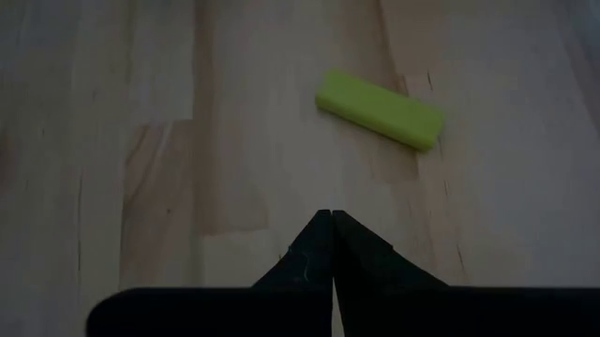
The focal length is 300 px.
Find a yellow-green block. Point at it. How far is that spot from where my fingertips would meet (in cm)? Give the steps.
Where the fingertips would meet: at (332, 222), depth: about 10.9 cm
Yellow-green block: at (380, 110), depth: about 18.0 cm
Ahead = object depth - fingertip depth = 18.0 - 10.9 = 7.1 cm
Right of the fingertips: about 3.5 cm
Down from the fingertips: about -5.4 cm
Total distance = sqrt(ahead^2 + right^2 + down^2) = sqrt(7.1^2 + 3.5^2 + (-5.4)^2) = 9.6 cm
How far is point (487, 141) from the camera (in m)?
0.184
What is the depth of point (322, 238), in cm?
7.9
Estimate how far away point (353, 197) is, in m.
0.180
